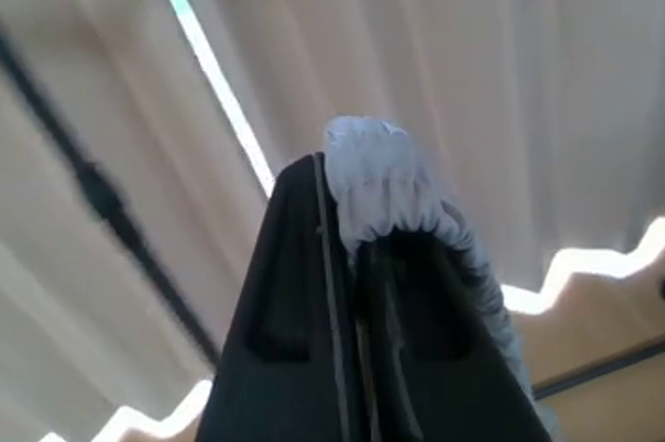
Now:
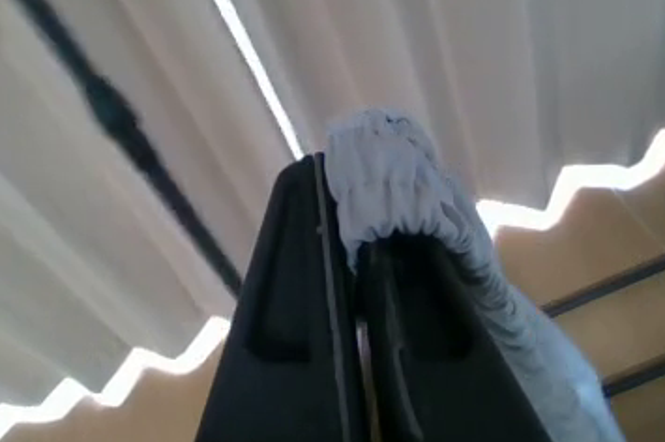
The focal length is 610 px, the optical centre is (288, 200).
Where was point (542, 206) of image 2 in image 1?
[536, 289]
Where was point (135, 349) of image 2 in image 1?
[121, 408]
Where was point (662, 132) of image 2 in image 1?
[657, 219]
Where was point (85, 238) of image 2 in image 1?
[75, 297]
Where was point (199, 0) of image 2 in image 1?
[195, 81]
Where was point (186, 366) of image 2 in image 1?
[170, 429]
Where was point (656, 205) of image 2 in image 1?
[648, 293]
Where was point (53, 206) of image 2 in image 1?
[46, 265]
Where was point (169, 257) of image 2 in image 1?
[158, 318]
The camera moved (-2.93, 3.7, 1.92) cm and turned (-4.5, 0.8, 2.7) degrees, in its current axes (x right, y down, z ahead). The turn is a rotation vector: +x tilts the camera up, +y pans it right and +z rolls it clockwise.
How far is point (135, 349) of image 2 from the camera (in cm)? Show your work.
In image 1: (121, 408)
Lens distortion: small
Corrected for the turn = (121, 408) rotated by (4.5, -0.8, -2.7) degrees = (125, 364)
Shift in y = 364 - 349 = 15 px
Pixels from centre = 364 - 200 = 164 px
Depth = (focal length · move down - pixels from centre · move ahead) / shift = (610 · 3.7 - 164 · 1.92) / 15 = (2257 - 314.88) / 15 = 1942.12 / 15 = 129.5 cm
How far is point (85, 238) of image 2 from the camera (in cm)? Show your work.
In image 1: (75, 297)
Lens distortion: small
Corrected for the turn = (75, 297) rotated by (4.5, -0.8, -2.7) degrees = (71, 259)
Shift in y = 259 - 238 = 21 px
Pixels from centre = 259 - 200 = 59 px
Depth = (focal length · move down - pixels from centre · move ahead) / shift = (610 · 3.7 - 59 · 1.92) / 21 = (2257 - 113.28) / 21 = 2143.72 / 21 = 102.1 cm
